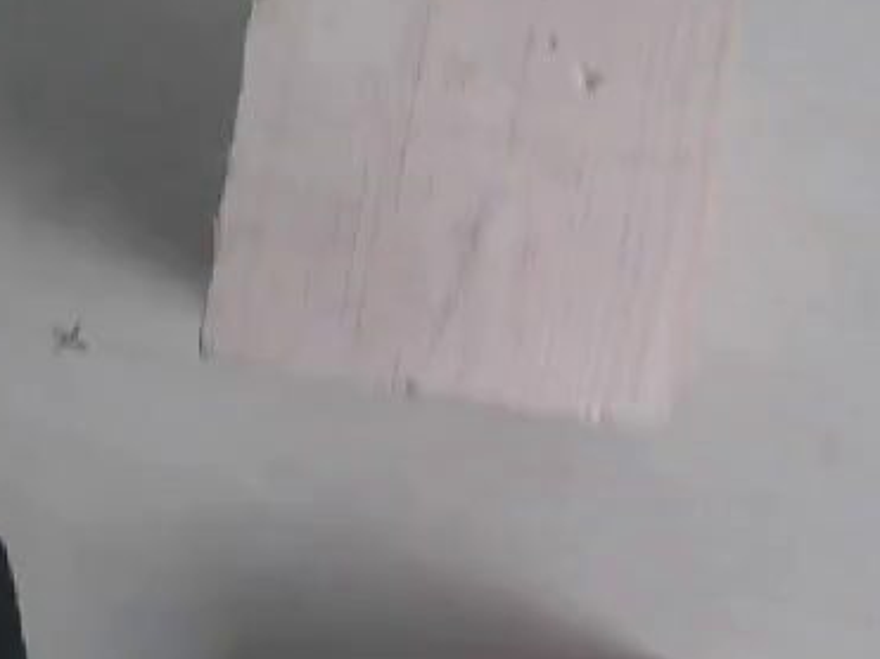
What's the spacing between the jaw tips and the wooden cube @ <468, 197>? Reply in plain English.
Roughly 8.0 centimetres.
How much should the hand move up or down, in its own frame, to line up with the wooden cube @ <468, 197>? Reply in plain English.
Move 2.2 centimetres up.
